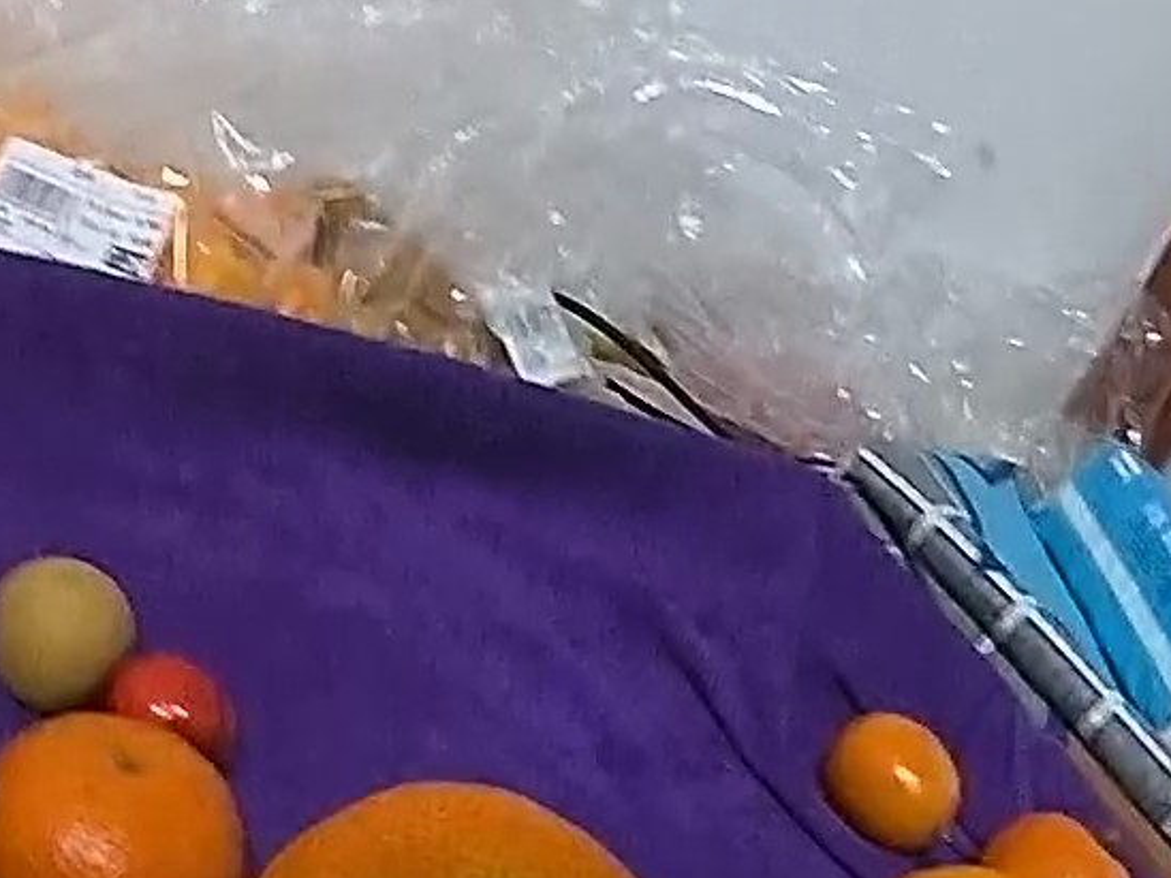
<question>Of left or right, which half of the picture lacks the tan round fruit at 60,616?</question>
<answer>right</answer>
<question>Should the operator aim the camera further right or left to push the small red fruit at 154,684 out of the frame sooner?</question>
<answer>right</answer>
